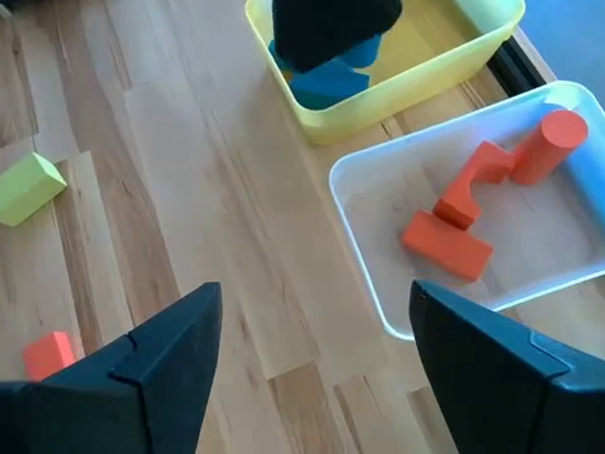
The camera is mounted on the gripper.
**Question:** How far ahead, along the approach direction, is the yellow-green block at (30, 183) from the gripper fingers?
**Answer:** It's 24.2 cm.

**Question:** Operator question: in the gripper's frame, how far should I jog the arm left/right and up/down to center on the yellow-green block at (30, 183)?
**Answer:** Move the gripper 22.6 cm to the left and 3.0 cm down.

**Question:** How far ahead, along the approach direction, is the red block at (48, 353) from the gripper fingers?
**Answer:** It's 16.3 cm.

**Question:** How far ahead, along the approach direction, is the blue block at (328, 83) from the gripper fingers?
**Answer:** It's 27.0 cm.

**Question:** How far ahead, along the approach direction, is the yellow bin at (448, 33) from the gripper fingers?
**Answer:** It's 31.7 cm.

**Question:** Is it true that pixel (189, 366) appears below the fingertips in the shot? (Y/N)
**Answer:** Y.

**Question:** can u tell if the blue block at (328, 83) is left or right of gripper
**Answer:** Right, that's it.

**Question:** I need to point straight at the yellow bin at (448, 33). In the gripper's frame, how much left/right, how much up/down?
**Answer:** The sideways and vertical offset from the gripper's axis to the yellow bin at (448, 33) is 14.2 cm to the right and 9.3 cm up.

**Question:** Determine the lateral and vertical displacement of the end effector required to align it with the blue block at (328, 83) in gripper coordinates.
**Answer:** The sideways and vertical offset from the gripper's axis to the blue block at (328, 83) is 2.9 cm to the right and 4.9 cm up.

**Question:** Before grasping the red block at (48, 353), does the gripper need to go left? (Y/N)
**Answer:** Y

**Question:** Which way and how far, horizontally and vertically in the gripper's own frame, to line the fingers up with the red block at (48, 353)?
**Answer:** In the gripper frame, pointing the fingers straight at the red block at (48, 353) calls for a shift of 19.1 cm to the left and 14.5 cm down.

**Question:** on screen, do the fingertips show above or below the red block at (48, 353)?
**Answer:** In the photo, the fingertips are above the red block at (48, 353).

